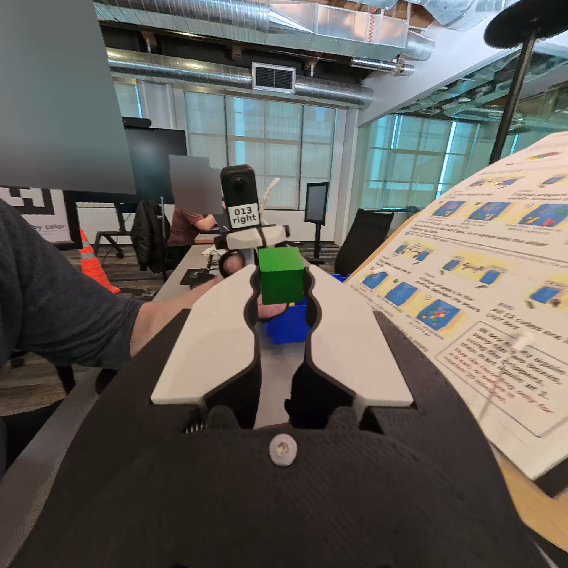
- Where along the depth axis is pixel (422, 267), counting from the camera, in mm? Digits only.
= 303
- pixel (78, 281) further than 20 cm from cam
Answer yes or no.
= Yes.
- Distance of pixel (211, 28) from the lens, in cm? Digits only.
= 255.1
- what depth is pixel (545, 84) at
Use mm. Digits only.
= 2947
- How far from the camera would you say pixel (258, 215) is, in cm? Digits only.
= 33.4
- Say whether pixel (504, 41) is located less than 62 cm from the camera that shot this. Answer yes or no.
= No.
